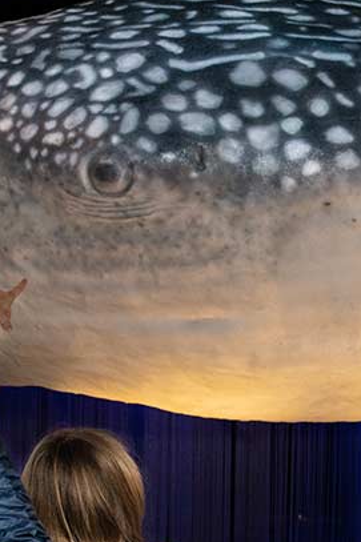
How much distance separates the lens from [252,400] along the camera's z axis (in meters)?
2.29

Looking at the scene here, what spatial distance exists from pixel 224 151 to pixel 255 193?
0.08 meters

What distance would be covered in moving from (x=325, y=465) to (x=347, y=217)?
3.34 meters

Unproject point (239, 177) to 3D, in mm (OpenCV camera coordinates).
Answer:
(89, -141, 2032)

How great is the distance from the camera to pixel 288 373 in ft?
7.23

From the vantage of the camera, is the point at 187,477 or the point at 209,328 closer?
the point at 209,328

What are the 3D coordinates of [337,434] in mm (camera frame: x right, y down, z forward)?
(620, 645, 5214)

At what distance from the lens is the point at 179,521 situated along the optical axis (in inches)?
211

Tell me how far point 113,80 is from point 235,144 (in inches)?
9.1

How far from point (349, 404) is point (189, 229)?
481 millimetres

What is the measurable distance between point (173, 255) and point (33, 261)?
0.23 metres

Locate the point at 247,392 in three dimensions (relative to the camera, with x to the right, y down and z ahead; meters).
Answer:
(0.11, 0.21, 2.27)

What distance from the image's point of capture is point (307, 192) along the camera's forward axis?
79.5 inches

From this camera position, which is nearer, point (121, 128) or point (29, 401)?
point (121, 128)

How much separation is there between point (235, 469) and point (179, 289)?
3.29 meters

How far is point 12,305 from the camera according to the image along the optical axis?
2.18 meters

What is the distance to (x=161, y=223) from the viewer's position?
2052mm

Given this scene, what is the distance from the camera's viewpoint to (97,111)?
6.86 feet

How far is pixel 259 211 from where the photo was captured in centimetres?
203

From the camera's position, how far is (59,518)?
1.69 metres

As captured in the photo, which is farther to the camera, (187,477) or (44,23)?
(187,477)
